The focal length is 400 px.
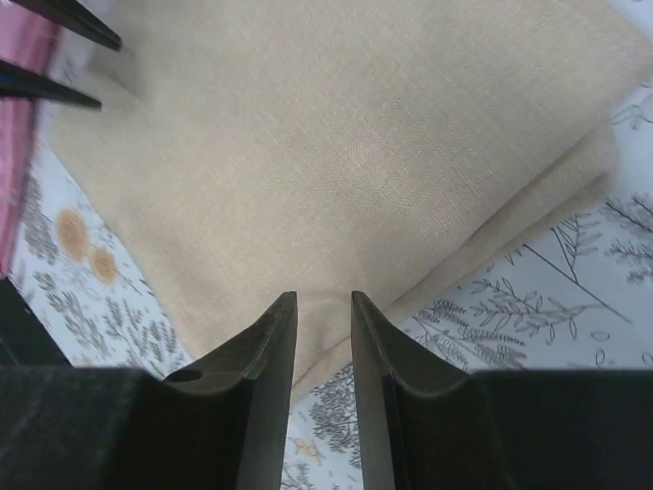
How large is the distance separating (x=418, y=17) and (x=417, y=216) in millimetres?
87

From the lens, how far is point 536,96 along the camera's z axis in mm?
158

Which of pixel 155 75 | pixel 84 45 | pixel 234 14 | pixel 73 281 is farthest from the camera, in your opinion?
pixel 73 281

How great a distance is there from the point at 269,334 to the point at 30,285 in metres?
0.363

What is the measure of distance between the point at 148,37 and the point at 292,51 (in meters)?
0.102

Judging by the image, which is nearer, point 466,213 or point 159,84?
point 466,213

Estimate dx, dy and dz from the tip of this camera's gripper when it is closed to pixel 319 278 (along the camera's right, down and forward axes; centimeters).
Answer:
(-0.2, -0.3, 7.0)

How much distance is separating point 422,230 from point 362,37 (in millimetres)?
94

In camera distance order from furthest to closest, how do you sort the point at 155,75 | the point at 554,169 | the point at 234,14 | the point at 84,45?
the point at 84,45, the point at 155,75, the point at 234,14, the point at 554,169

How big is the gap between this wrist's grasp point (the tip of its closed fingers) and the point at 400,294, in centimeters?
6.4

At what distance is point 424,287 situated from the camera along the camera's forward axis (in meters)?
0.194

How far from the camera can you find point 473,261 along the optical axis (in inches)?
7.14

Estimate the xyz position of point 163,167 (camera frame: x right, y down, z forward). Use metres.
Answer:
(-0.104, -0.052, 0.255)

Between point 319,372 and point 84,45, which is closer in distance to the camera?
point 319,372

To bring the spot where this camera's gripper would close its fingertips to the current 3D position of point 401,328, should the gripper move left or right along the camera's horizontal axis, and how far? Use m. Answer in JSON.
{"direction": "right", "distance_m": 0.039}

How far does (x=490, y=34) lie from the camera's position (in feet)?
0.529

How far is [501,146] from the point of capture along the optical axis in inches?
6.58

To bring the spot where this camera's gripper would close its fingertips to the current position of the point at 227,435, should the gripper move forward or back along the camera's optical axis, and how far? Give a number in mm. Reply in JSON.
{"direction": "back", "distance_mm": 97}

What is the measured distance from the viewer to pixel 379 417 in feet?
0.226

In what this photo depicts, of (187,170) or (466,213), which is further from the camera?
(187,170)

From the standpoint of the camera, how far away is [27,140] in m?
0.311

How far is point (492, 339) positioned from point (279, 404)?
12.3cm

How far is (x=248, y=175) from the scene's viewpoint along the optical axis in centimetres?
22.7

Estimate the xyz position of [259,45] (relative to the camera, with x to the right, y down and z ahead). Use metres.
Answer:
(-0.035, -0.107, 0.209)

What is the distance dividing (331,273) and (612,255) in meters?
0.126

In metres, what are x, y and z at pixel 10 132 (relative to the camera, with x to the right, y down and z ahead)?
(-0.235, -0.087, 0.295)

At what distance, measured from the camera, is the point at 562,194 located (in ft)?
0.528
